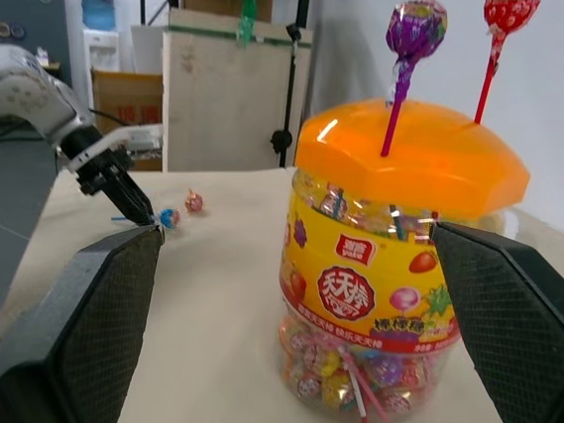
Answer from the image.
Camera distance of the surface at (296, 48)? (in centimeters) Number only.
109.8
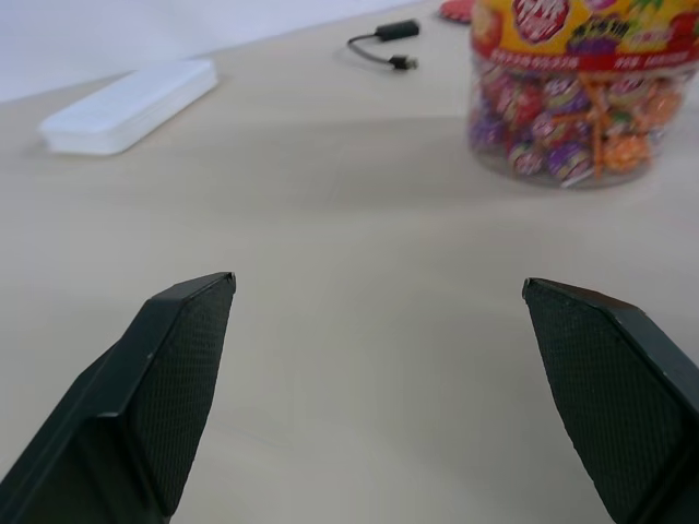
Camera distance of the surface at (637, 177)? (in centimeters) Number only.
28.3
